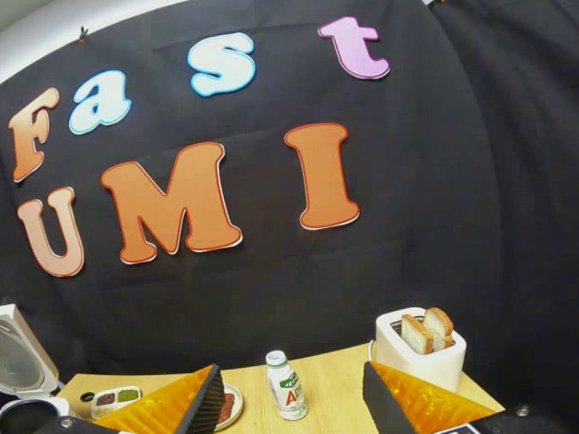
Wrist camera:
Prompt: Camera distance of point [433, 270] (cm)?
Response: That's 81.0 cm.

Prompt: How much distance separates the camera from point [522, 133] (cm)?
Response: 60.3 cm, roughly.

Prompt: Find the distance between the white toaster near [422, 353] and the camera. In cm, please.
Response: The white toaster near [422, 353] sits about 40.8 cm away.

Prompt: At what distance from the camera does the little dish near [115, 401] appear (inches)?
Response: About 21.0 in.

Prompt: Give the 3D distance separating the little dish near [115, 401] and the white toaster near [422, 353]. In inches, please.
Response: roughly 30.0 in

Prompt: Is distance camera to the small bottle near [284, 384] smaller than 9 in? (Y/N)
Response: N

